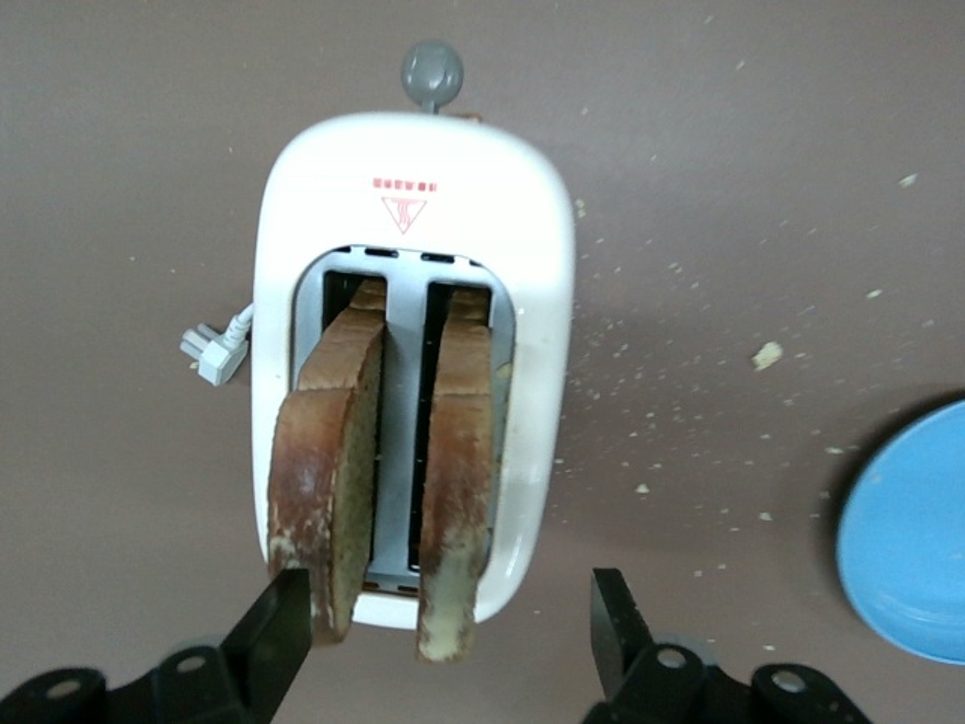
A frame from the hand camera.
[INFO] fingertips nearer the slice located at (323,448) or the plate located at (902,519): The slice
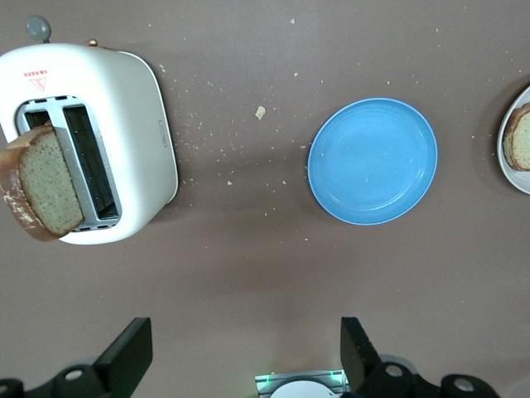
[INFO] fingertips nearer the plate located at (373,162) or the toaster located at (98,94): The toaster
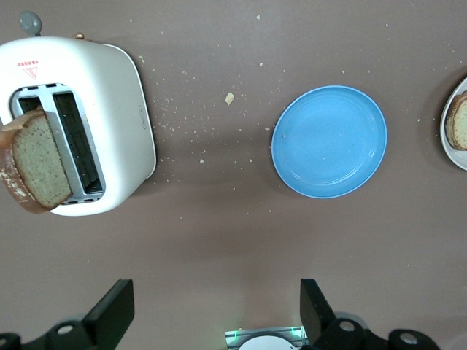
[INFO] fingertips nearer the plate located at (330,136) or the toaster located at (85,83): The toaster
